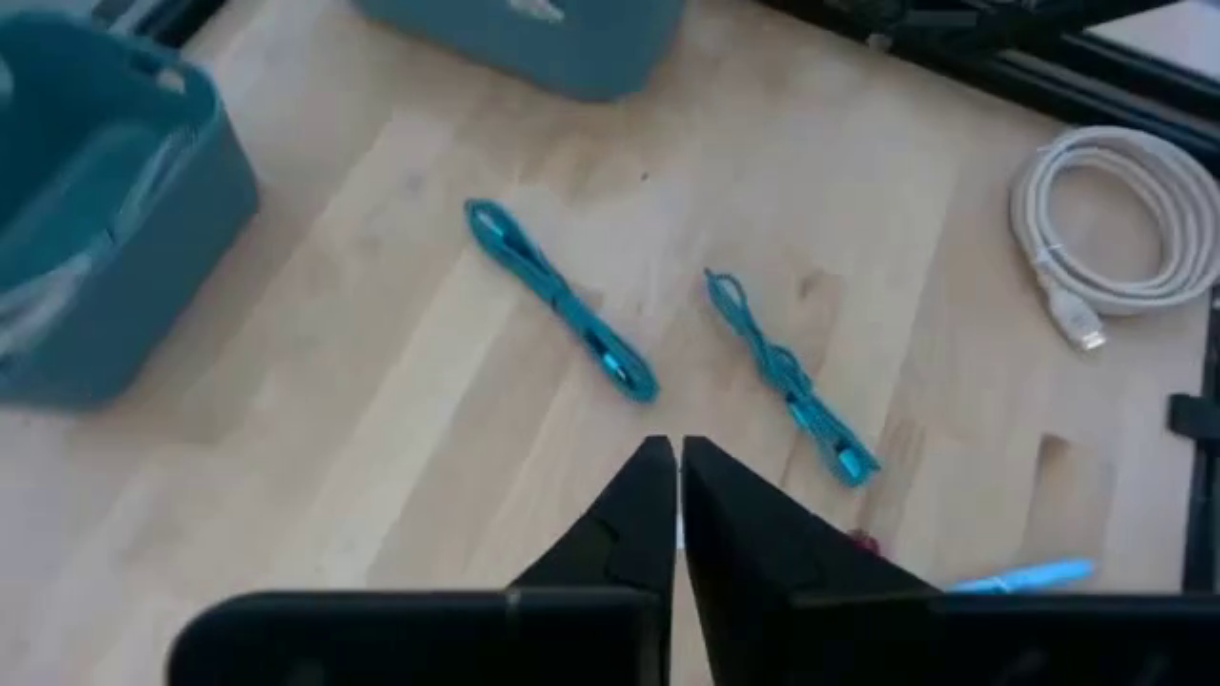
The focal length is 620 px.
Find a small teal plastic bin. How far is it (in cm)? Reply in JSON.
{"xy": [176, 189], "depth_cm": 31.4}
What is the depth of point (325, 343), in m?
0.366
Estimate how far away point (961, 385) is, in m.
0.384
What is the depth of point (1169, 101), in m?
0.464
